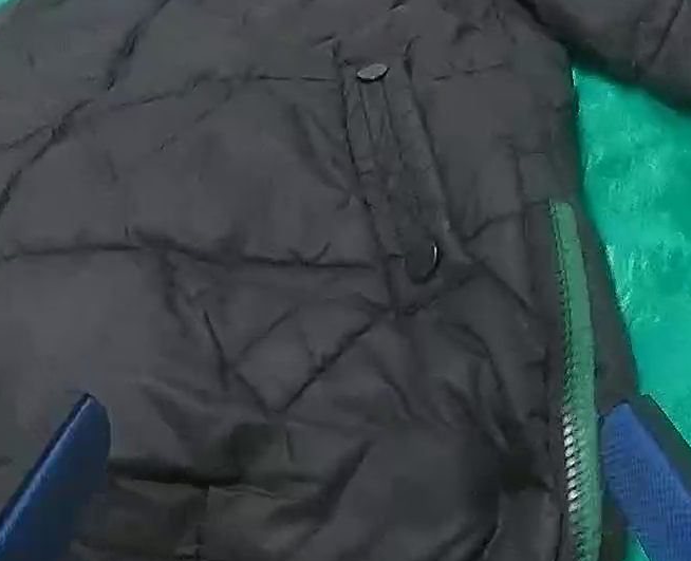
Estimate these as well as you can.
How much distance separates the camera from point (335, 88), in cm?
Around 28.5 cm.
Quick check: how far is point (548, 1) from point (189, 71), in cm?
It's about 20.9 cm.
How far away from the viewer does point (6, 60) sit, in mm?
The camera is 431 mm from point (6, 60).
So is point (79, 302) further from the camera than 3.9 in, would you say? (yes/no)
Yes
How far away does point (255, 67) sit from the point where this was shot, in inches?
I'd say 11.5 in.
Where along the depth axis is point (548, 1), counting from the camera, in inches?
The depth is 13.5 in.
